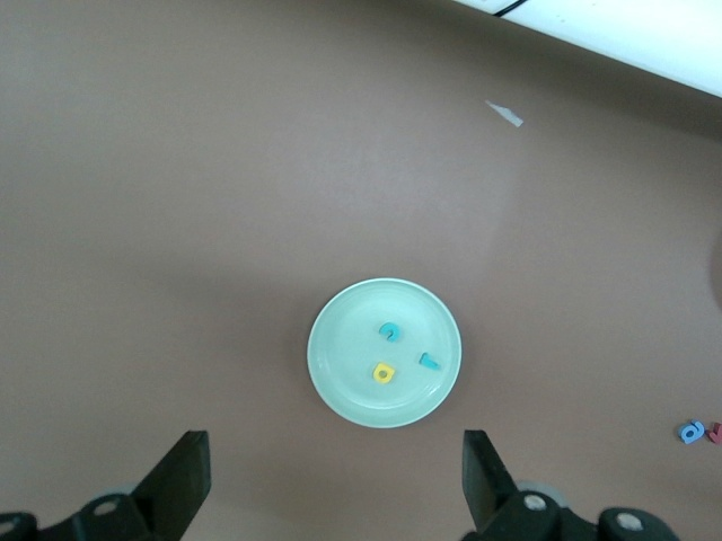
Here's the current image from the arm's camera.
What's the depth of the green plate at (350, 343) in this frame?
57.6 centimeters

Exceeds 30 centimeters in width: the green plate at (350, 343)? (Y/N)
N

